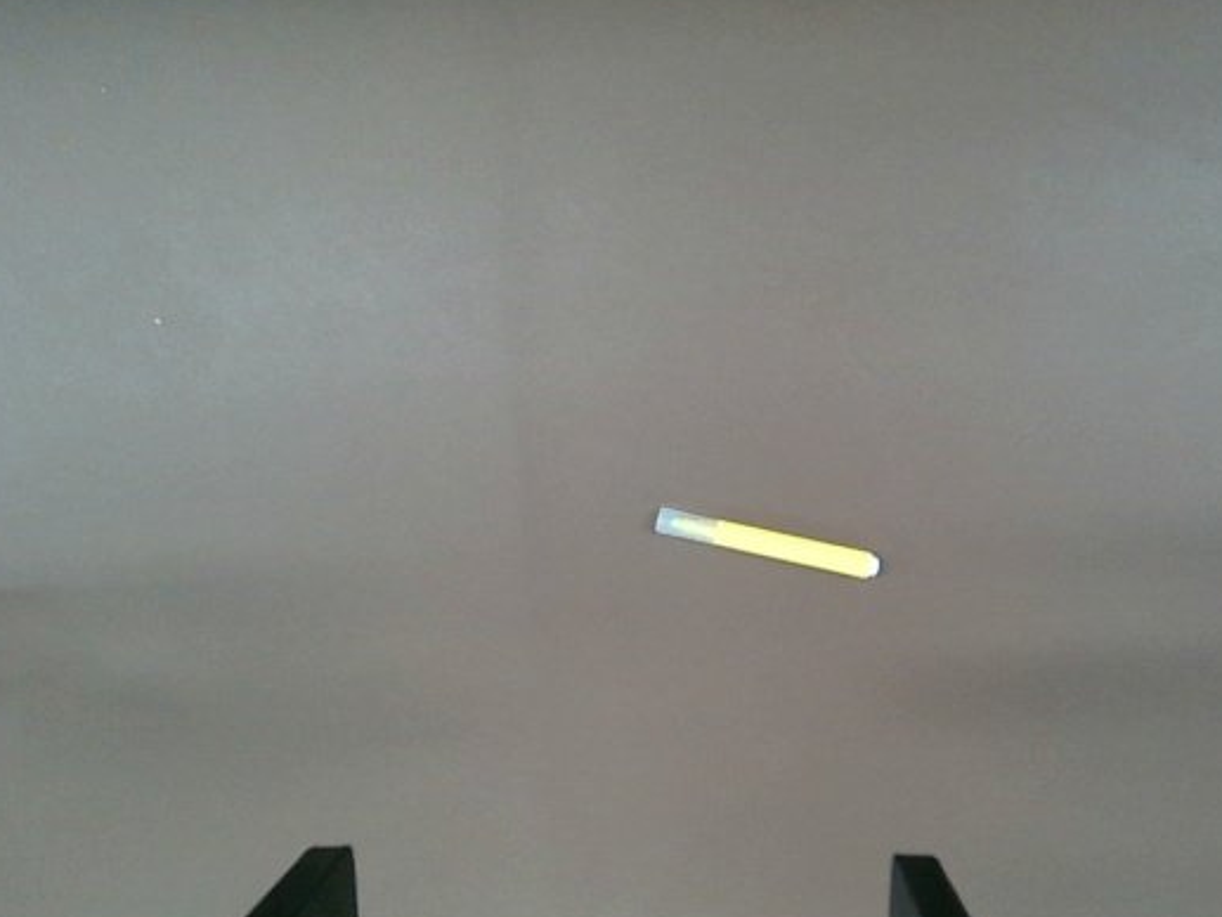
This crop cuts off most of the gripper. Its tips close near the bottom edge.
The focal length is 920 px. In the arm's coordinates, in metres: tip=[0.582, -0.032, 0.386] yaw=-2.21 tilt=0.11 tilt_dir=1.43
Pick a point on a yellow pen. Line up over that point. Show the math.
Yellow pen: at (764, 544)
Spot straight below the gripper: (729, 532)
Error right in the image ≈ 0.021 m
Error up in the image ≈ -0.007 m
Image right, in the arm's axes = (cos(yaw), sin(yaw)) = (cos(-2.21), sin(-2.21)) = (-0.597, -0.803)
Image up, in the arm's axes = (-sin(yaw), cos(yaw)) = (0.803, -0.597)
Move = error right * image right + error up * image up = 0.021 * (-0.597, -0.803) + (-0.007) * (0.803, -0.597) = (-0.018, -0.013) m
New position = tip + move = (0.582, -0.032) + (-0.018, -0.013) = (0.564, -0.045) m
Length of the move = sqrt((-0.018)^2 + (-0.013)^2) = 0.022 m
Lined up before moving (within 0.02 m)? 0.022 >= 0.02, so no
